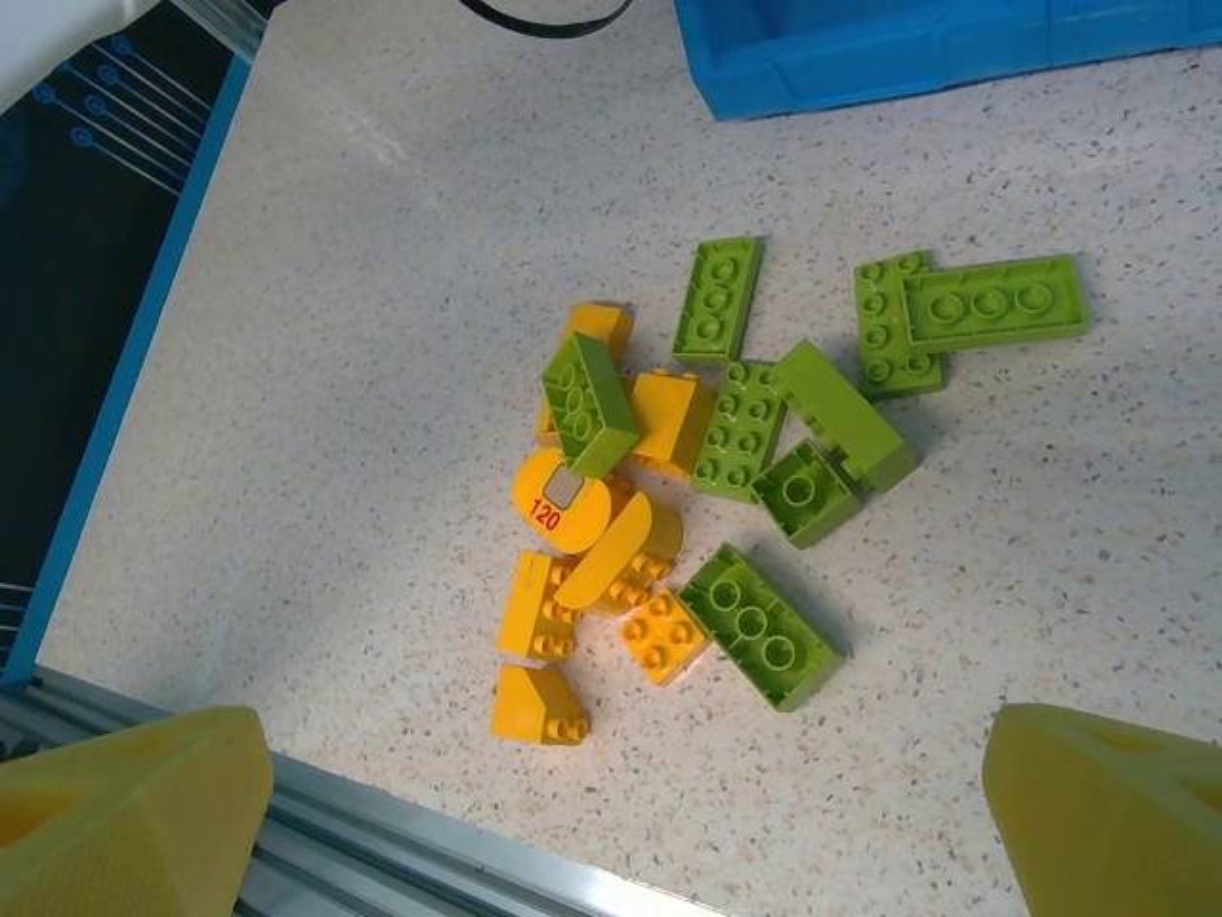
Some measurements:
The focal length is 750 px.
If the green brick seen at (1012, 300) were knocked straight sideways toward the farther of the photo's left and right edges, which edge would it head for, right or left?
Left.
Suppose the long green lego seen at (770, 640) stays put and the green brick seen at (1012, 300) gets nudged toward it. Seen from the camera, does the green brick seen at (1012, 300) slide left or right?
Left.
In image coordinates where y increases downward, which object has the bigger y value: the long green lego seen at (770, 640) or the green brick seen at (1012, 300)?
The long green lego.
